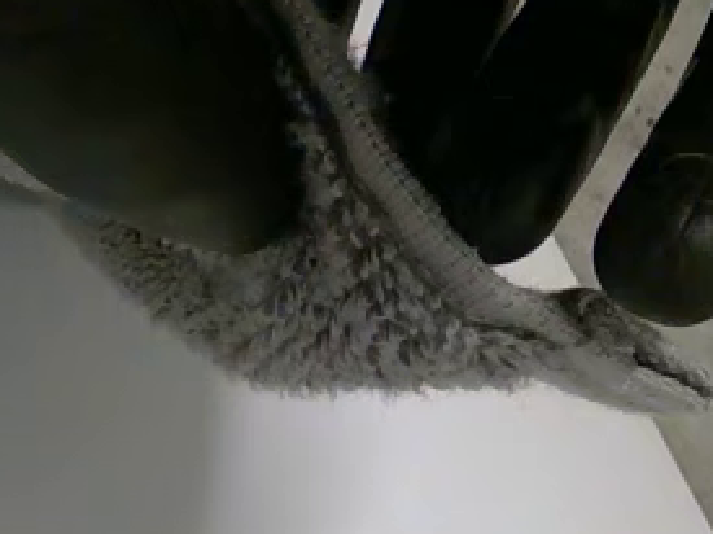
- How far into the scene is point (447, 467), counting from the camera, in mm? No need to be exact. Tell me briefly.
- It's 321mm away.
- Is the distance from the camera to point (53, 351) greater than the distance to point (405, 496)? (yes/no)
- No.
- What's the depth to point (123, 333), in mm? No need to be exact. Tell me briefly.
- Approximately 219mm.
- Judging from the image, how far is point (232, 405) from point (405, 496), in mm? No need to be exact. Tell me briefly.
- Around 71mm, point to point.
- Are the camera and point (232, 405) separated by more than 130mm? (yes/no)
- Yes.
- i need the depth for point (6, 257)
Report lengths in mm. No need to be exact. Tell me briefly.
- Maybe 200mm.
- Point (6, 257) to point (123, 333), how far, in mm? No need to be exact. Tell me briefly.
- I'd say 31mm.
